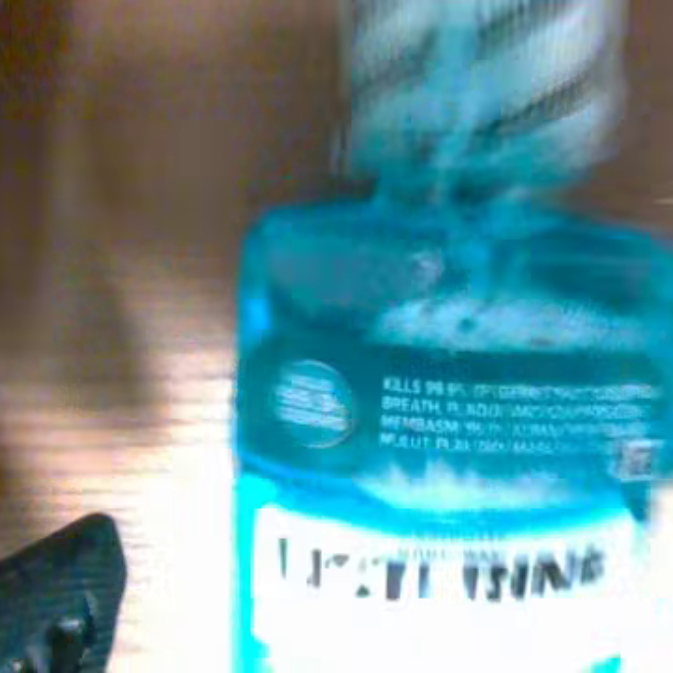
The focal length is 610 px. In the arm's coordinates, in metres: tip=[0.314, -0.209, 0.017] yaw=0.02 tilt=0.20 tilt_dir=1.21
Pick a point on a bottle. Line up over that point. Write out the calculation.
Bottle: pixel (472, 326)
Where the gripper would land: (409, 552)
Error right in the picture ≈ 0.009 m
Error up in the picture ≈ 0.037 m
Picture right, in the arm's axes = (cos(yaw), sin(yaw)) = (cos(0.02), sin(0.02)) = (1.000, 0.020)
Picture up, in the arm's axes = (-sin(yaw), cos(yaw)) = (-0.020, 1.000)
Move = error right × picture right + error up × picture up = 0.009 × (1.000, 0.020) + 0.037 × (-0.020, 1.000) = (0.008, 0.037) m
New position = tip + move = (0.314, -0.209) + (0.008, 0.037) = (0.322, -0.172) m
Distance to move = √(0.008² + 0.037²) = 0.038 m
Lined up before moving (within 0.02 m)? 0.038 ≥ 0.02, so no
